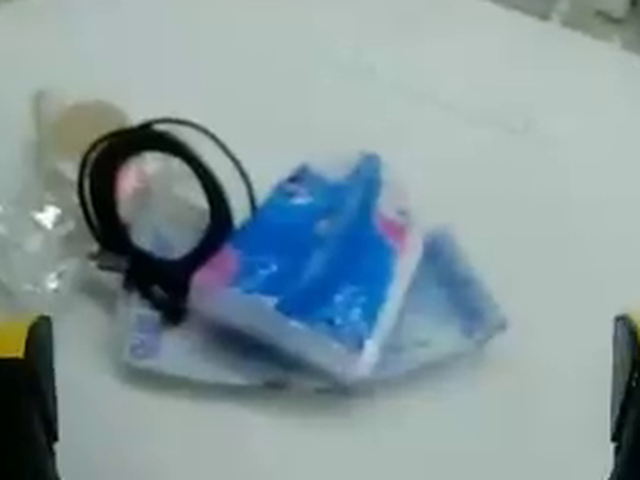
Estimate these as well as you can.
Compute the norm of the vector from the surface at x=168, y=270 to the surface at x=280, y=417. Answer in cm. No need to be exact. Leave out the unit.
10

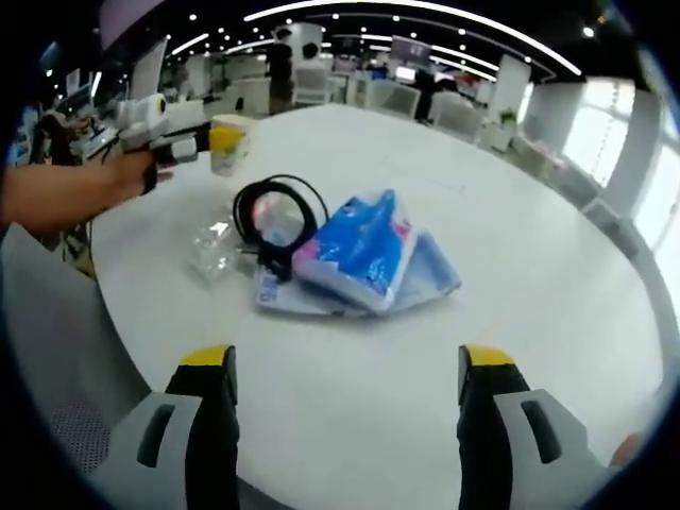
Compute the norm of the vector from the surface at x=262, y=409 to the surface at x=218, y=367. Answer in cm. No need to be exact. Leave out the unit.
9

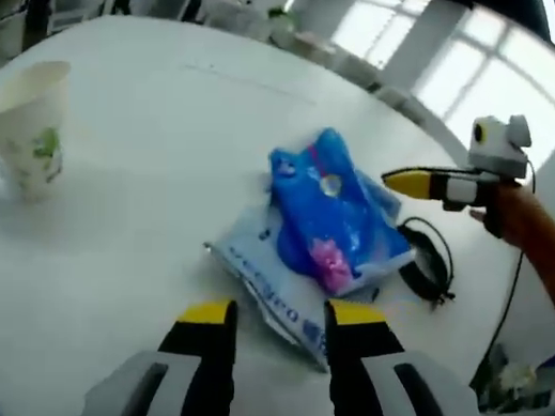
Compute the norm of the vector from the surface at x=442, y=361 to the surface at x=197, y=138. Answer in cm. No need to be exact. Leave out the unit.
35

